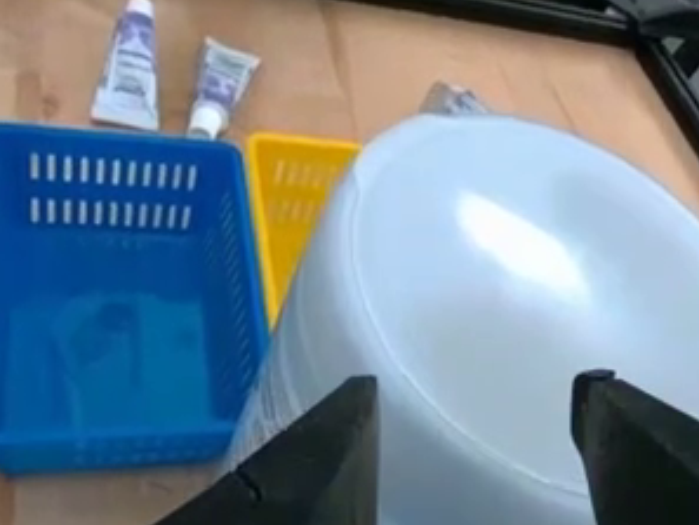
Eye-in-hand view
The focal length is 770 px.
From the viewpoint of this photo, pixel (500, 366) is 133 millimeters away.
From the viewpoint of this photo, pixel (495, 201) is 159 millimeters away.
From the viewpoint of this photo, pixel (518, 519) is 124 millimeters away.
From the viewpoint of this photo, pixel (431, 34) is 598 millimeters away.
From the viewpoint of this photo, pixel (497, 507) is 125 millimeters away.
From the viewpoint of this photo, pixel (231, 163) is 368 millimeters away.
